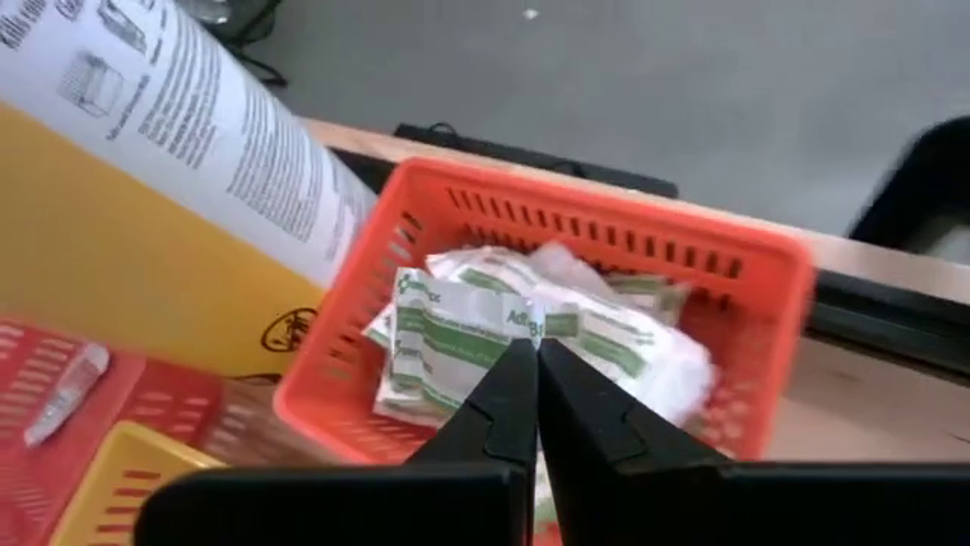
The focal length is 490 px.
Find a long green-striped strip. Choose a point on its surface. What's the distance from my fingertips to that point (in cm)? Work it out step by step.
Where the fingertips would meet: pixel (541, 356), depth ≈ 10.9 cm
Long green-striped strip: pixel (600, 346), depth ≈ 15.9 cm
Ahead = object depth - fingertip depth = 15.9 - 10.9 = 5.0 cm
Right of the fingertips ≈ 2.4 cm
Down from the fingertips ≈ 0.5 cm
Straight-line distance = √(ahead² + right² + down²) = √(5.0² + 2.4² + 0.5²) = 5.6 cm
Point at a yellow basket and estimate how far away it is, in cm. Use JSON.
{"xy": [143, 460], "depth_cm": 20.3}
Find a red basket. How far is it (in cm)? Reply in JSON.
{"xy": [449, 205], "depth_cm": 21.2}
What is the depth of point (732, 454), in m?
0.131
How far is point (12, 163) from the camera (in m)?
0.101
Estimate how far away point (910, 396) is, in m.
0.164
